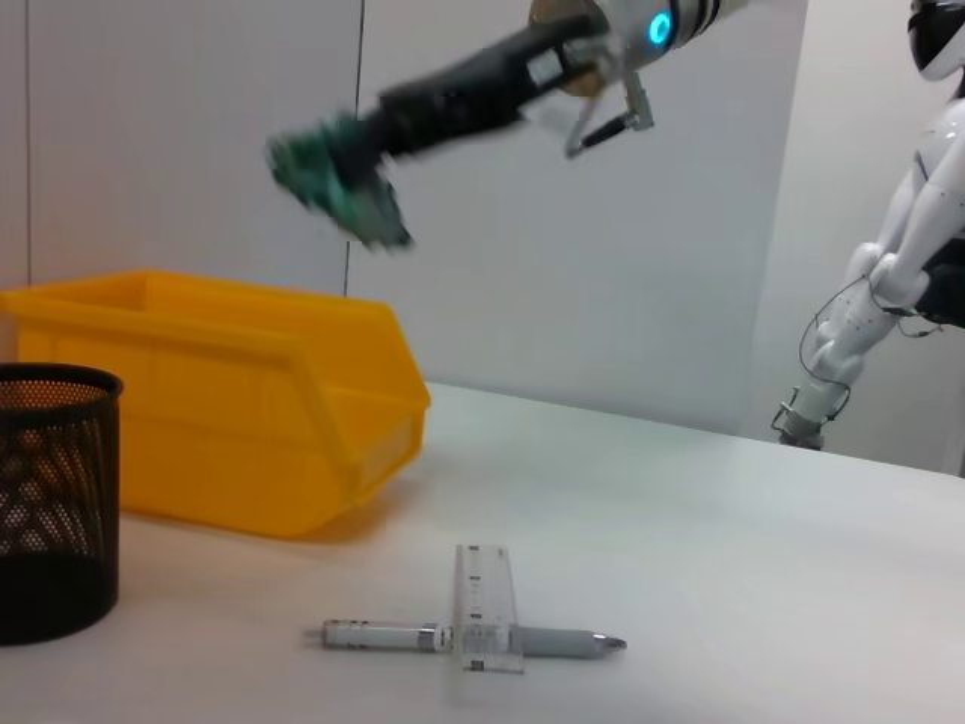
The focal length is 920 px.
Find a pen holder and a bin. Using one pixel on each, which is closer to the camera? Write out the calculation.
Pen holder: pixel (52, 506), depth ≈ 39.1 cm
Bin: pixel (228, 432), depth ≈ 50.7 cm
Compare the depths: 39.1 < 50.7
Closer to the camera: pen holder
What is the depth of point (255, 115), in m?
0.754
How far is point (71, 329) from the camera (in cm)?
51.4
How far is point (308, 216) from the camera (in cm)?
86.0
